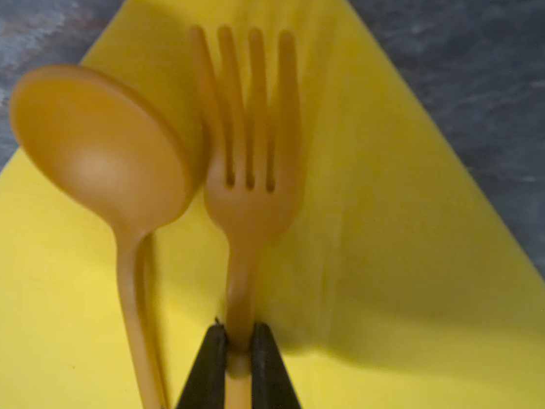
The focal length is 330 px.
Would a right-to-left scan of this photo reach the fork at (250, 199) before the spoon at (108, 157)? Yes.
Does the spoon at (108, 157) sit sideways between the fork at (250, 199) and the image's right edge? No.
